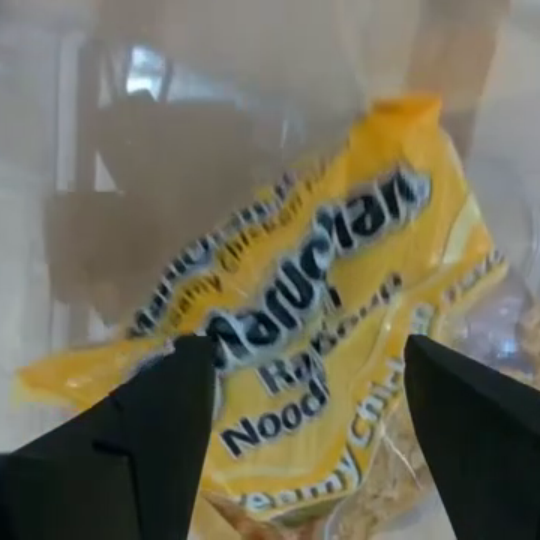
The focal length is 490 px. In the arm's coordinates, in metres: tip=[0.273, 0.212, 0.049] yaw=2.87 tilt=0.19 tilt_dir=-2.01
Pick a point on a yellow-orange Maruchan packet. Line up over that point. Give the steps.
Yellow-orange Maruchan packet: pixel (354, 263)
Where the gripper would land: (305, 352)
Gap right in the image ≈ 0.012 m
Gap up in the image ≈ 0.022 m
Image right, in the arm's axes = (cos(yaw), sin(yaw)) = (cos(2.87), sin(2.87)) = (-0.963, 0.268)
Image up, in the arm's axes = (-sin(yaw), cos(yaw)) = (-0.268, -0.963)
Move = gap right × image right + gap up × image up = 0.012 × (-0.963, 0.268) + 0.022 × (-0.268, -0.963) = (-0.017, -0.018) m
New position = tip + move = (0.273, 0.212) + (-0.017, -0.018) = (0.256, 0.194) m
Distance to move = √((-0.017)² + (-0.018)²) = 0.025 m
Lined up before the move (within 0.02 m)? 0.025 ≥ 0.02, so no
